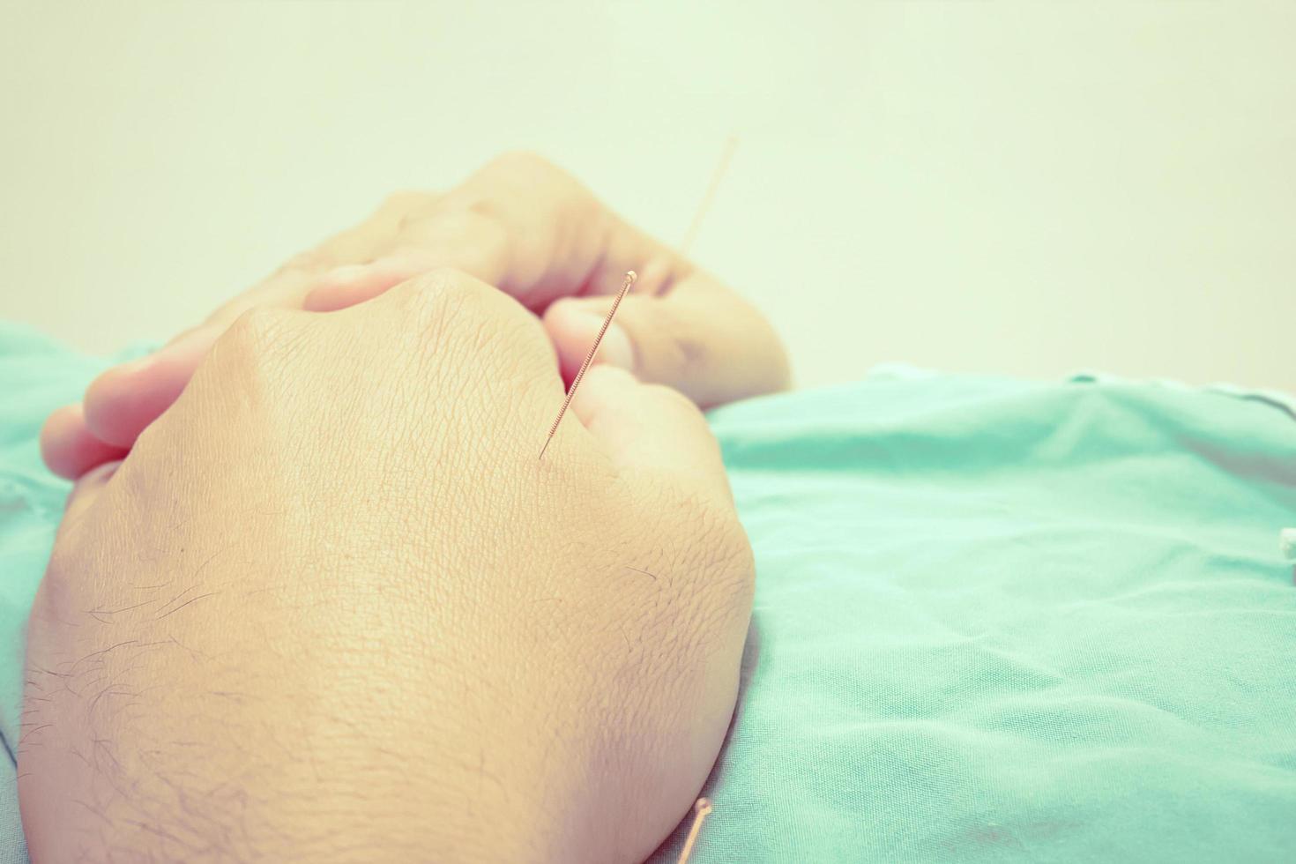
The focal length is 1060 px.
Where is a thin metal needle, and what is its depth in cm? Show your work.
Location: (589, 358)
Edges: (538, 458), (633, 271)
Apparent span = sqrt((633 - 538)**2 + (458 - 271)**2) = 210 px
True span ~ 2.6 cm
Depth = focal length * true span / apparent span = 1060 * 2.6 / 210 = 13.1 cm
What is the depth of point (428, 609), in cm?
11.5
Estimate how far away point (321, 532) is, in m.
0.119
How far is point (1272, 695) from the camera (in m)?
0.130
